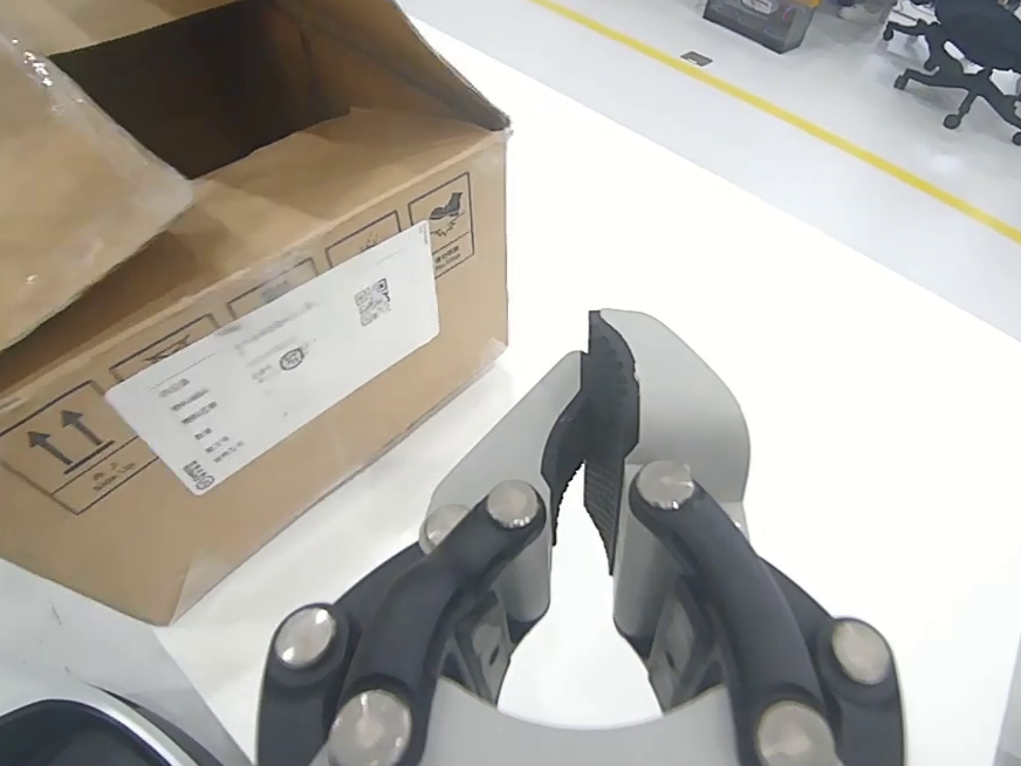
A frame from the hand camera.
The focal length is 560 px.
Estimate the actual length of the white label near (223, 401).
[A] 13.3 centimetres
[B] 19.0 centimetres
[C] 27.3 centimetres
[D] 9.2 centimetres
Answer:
[A]
